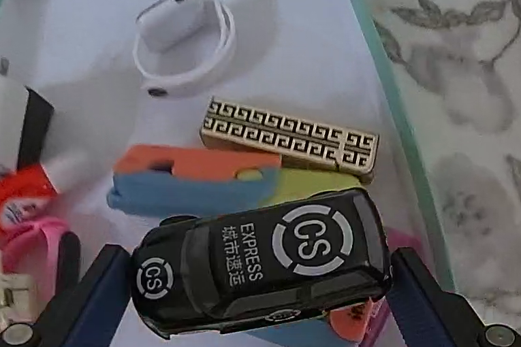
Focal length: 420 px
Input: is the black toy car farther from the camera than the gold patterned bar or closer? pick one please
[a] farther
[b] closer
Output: b
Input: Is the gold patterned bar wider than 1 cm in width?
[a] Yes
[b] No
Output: a
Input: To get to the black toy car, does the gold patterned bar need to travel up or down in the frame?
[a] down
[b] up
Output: a
